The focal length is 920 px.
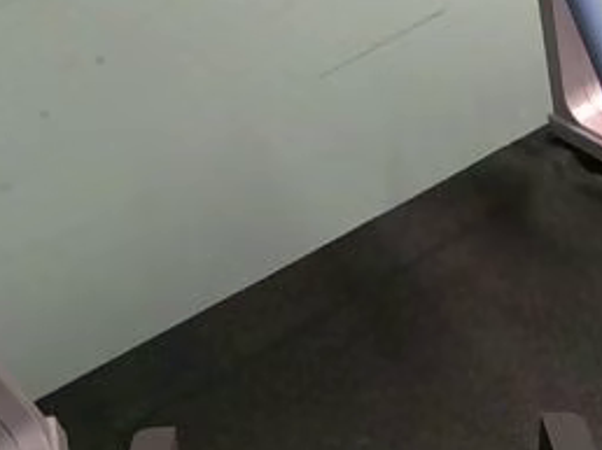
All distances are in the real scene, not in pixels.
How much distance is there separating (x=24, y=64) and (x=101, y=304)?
0.21 meters

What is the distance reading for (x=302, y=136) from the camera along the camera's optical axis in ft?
2.45

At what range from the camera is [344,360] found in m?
0.37

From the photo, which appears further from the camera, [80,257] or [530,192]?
[80,257]

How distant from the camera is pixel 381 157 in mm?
778

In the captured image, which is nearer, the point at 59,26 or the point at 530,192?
the point at 530,192

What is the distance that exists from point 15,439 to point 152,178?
36.7cm

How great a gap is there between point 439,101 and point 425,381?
0.46 meters

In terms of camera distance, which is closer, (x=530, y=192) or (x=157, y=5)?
(x=530, y=192)

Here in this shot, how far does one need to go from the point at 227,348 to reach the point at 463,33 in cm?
43.6

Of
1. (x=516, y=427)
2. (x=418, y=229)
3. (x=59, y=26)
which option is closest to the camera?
(x=516, y=427)

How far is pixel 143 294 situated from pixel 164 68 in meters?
0.19

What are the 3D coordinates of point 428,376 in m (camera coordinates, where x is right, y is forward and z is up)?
(0.046, 0.346, -0.054)

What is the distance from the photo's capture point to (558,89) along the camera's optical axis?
1.358 ft

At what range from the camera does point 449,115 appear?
780 mm

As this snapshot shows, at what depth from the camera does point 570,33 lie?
1.295 ft

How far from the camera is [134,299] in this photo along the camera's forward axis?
2.517 feet

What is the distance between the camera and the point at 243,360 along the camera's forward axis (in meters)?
0.40

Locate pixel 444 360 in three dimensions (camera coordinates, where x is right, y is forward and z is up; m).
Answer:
(0.053, 0.349, -0.049)

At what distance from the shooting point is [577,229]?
1.234ft

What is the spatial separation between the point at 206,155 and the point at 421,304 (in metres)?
0.38

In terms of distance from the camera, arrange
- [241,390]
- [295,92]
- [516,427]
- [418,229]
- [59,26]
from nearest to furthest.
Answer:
[516,427] < [241,390] < [418,229] < [59,26] < [295,92]

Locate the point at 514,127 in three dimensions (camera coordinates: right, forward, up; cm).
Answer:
(18.8, 80.3, 8.7)
